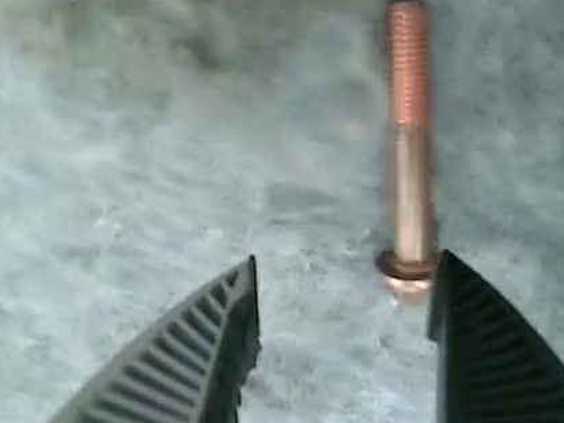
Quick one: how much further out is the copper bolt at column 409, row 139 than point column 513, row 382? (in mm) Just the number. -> 78
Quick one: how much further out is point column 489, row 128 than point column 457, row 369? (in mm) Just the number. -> 76
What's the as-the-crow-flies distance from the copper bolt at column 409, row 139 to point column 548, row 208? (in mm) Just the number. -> 49
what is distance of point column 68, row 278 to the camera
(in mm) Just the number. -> 208
